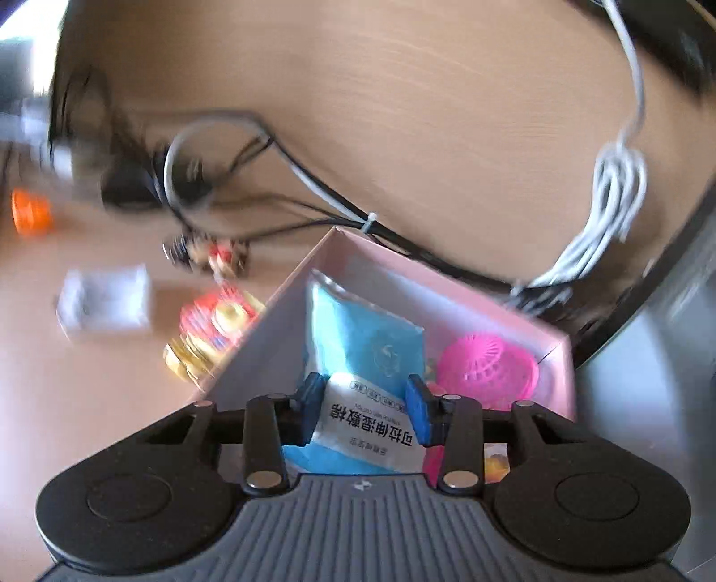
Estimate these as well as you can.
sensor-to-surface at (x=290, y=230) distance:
31.1 cm
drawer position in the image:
not in view
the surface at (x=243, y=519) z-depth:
4.5 cm
